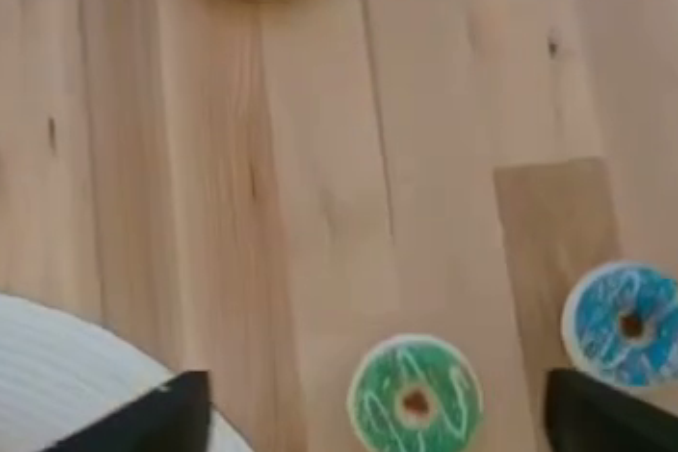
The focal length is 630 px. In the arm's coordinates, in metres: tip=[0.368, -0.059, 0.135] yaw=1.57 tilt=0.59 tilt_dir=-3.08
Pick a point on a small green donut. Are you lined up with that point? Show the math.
Small green donut: pixel (415, 402)
Where the gripper would land: (370, 423)
Offset right in the image ≈ 0.016 m
Offset up in the image ≈ 0.007 m
Image right, in the arm's axes = (cos(yaw), sin(yaw)) = (cos(1.57), sin(1.57)) = (0.001, 1.000)
Image up, in the arm's axes = (-sin(yaw), cos(yaw)) = (-1.000, 0.001)
Move = offset right × image right + offset up × image up = 0.016 × (0.001, 1.000) + 0.007 × (-1.000, 0.001) = (-0.007, 0.016) m
New position = tip + move = (0.368, -0.059) + (-0.007, 0.016) = (0.361, -0.043) m
Length of the move = √((-0.007)² + 0.016²) = 0.017 m
Lined up (within 0.02 m)? 0.017 < 0.02, so yes
